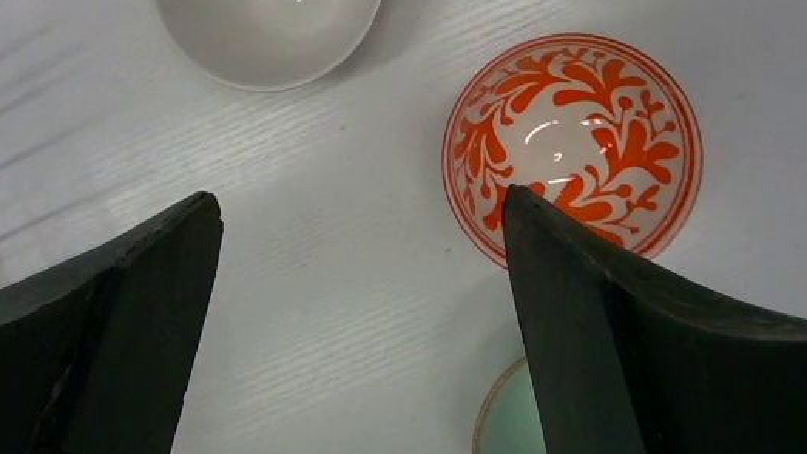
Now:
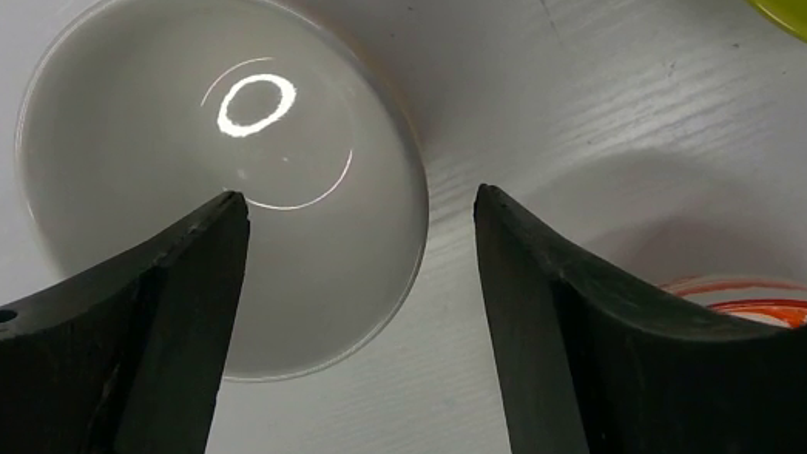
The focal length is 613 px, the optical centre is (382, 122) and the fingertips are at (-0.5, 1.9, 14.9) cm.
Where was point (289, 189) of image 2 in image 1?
[298, 21]
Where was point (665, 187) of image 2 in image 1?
[535, 32]
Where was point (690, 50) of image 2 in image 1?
out of view
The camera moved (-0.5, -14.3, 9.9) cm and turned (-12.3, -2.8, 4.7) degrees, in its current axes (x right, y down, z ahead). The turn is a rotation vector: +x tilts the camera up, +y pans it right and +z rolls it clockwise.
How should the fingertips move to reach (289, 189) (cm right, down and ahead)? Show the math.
In image 1: (298, 21)
Lens distortion: small
Without the rotation = (298, 21) rotated by (12.3, 2.8, -4.7) degrees = (310, -114)
Disparity in y = -114 - 189 = -303 px
Pixels from centre = -114 - 122 = -236 px
Depth = (focal length * move down - pixels from centre * move ahead) / disparity = (613 * (-14.3) - (-236) * 9.9) / (-303) = (-8765.9 - (-2336.4)) / (-303) = -6429.5 / (-303) = 21.2 cm
Right of the camera = (x - centre x) * depth / focal length = (289 - 382) * 21.2 / 613 = -3.2 cm
Down from the camera = (y - centre y) * depth / focal length = (189 - 122) * 21.2 / 613 = 2.3 cm
From the fingertips = (right, down, depth) - fingertips = (-3.2, 2.3, 21.2) - (-0.5, 1.9, 14.9) = (-2.7, 0.4, 6.3) cm
Between the fingers? no
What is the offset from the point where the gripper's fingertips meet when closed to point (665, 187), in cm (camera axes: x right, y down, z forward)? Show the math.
In image 1: (535, 32)
Lens distortion: small
Without the rotation = (535, 32) rotated by (12.3, 2.8, -4.7) degrees = (563, -126)
Disparity in y = -126 - 187 = -313 px
Pixels from centre = -126 - 122 = -248 px
Depth = (focal length * move down - pixels from centre * move ahead) / disparity = (613 * (-14.3) - (-248) * 9.9) / (-313) = (-8765.9 - (-2455.2)) / (-313) = -6310.7 / (-313) = 20.2 cm
Right of the camera = (x - centre x) * depth / focal length = (665 - 382) * 20.2 / 613 = 9.3 cm
Down from the camera = (y - centre y) * depth / focal length = (187 - 122) * 20.2 / 613 = 2.1 cm
From the fingertips = (right, down, depth) - fingertips = (9.3, 2.1, 20.2) - (-0.5, 1.9, 14.9) = (9.8, 0.2, 5.3) cm
Between the fingers? no
